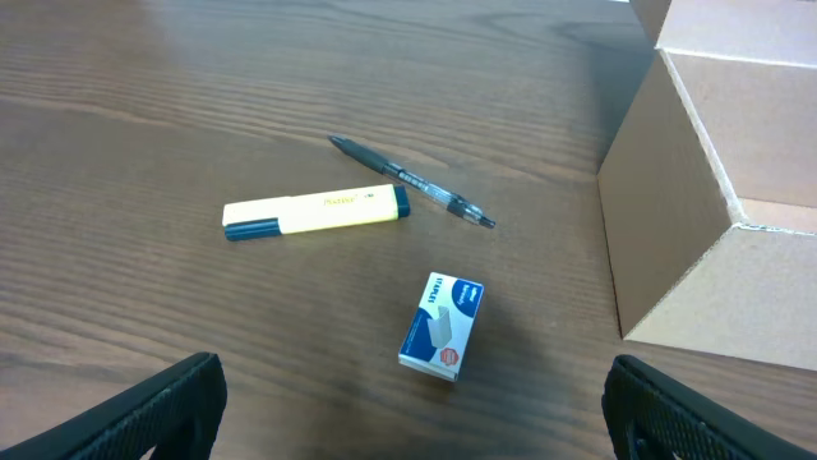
1. What's the remaining forward stroke to the pen at (461, 208) (cm)? Reply in plain English.
Projected onto the approach axis, the distance from the fingertips to the pen at (461, 208) comes to 18.4 centimetres.
2. Would you say the highlighter at (278, 216) is less than 10 centimetres from the gripper's fingertips? Write 1 for yes and 0 for no.
0
3. Check the distance from my fingertips to the dark blue cap at (257, 229). Report lengths in cm. Reply in plain English.
Distance from the claw tips to the dark blue cap at (257, 229) is estimated at 19.0 centimetres.
4. With respect to the gripper, is the pen at (461, 208) located on the left or on the right? Reply in plain English.
Measured against the claw, the pen at (461, 208) lies right.
